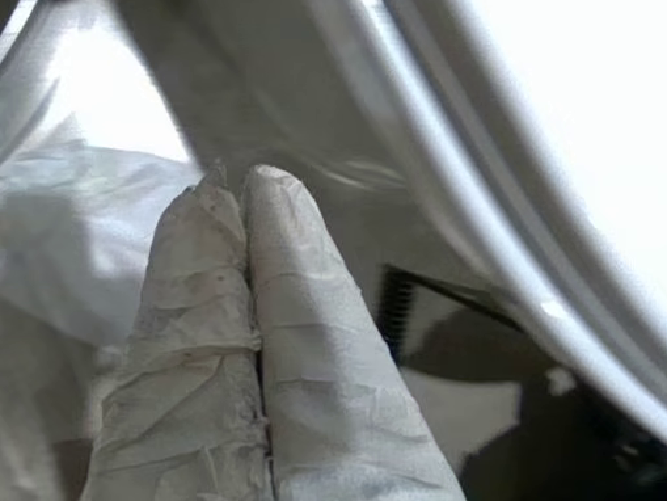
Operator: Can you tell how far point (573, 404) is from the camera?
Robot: 78.4cm.
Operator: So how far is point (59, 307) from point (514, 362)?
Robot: 39.1cm.
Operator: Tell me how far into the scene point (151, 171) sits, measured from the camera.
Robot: 71.0cm.
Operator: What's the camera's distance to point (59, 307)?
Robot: 70.3cm.
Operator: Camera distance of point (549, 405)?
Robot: 78.1cm.
